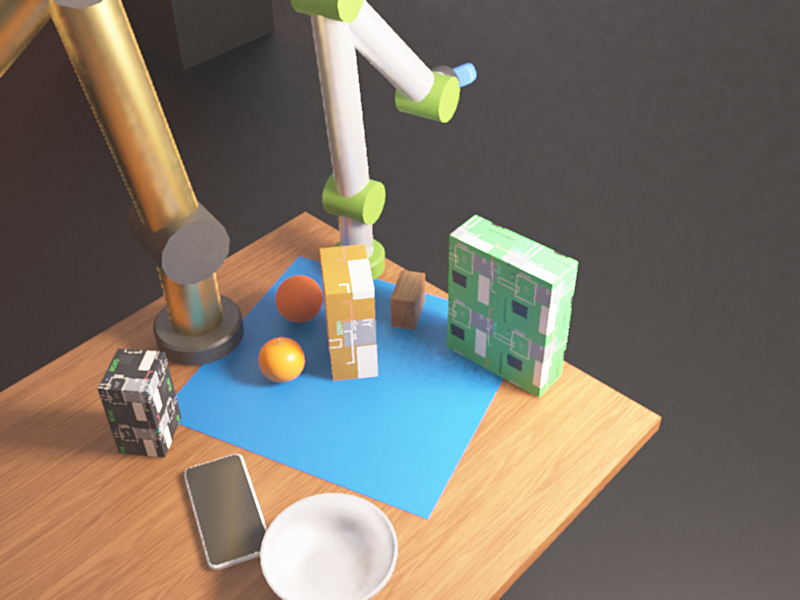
Would the ball near [299, 298] go between two walls 0.2 m apart?
yes
I need the width of the box near [140, 402]. In metres, please. Roughly is fine. Leave out the unit.
0.1
Which is closer to where the photo was taken from, the bowl near [329, 549] or the block near [407, 300]?
bowl
What is the direct line distance between the bowl near [329, 549] and the ball near [299, 298], in metres? Roughly is fine. Leave out the unit.
0.4
